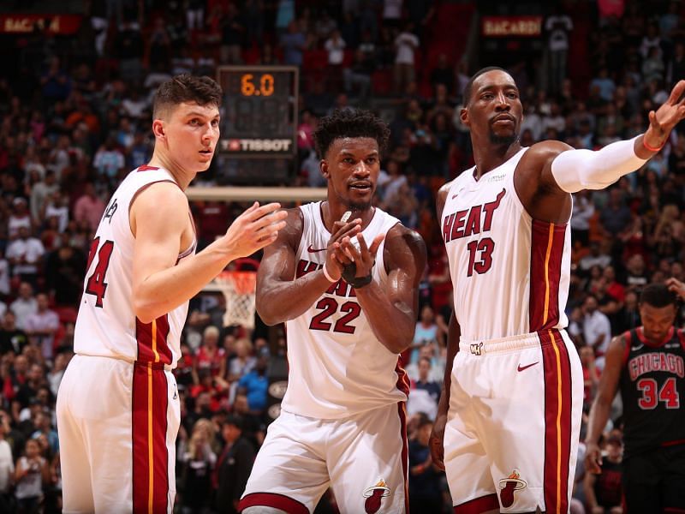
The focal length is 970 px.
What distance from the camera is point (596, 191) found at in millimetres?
15836

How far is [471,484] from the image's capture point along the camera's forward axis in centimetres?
488

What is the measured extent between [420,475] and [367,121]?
6.27 metres

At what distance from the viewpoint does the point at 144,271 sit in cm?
430

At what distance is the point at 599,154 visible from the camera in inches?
171

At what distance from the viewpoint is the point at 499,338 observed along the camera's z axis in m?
4.82

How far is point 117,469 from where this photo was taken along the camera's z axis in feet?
14.5

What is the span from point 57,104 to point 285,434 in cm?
1647

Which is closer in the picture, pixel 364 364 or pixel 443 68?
pixel 364 364

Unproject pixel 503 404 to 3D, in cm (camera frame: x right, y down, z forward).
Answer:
(77, 71, 470)

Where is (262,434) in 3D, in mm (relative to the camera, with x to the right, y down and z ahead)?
(-925, 2052, 11250)

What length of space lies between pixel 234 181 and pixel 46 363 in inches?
168

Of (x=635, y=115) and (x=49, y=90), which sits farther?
(x=49, y=90)

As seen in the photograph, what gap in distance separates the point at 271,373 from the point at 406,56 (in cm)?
1062

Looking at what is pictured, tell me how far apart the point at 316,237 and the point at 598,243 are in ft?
34.0

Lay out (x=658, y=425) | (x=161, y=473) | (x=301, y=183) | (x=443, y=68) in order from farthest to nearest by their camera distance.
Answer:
(x=443, y=68), (x=301, y=183), (x=658, y=425), (x=161, y=473)

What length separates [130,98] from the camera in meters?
20.0

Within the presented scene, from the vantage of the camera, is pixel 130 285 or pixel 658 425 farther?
pixel 658 425

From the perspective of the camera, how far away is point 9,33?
23.0 metres

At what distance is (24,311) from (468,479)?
11959 mm

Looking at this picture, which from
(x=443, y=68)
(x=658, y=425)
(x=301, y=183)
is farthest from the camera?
(x=443, y=68)

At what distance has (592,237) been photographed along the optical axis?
15453 millimetres

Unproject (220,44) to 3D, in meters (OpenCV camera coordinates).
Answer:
(-2.67, -4.64, 21.34)
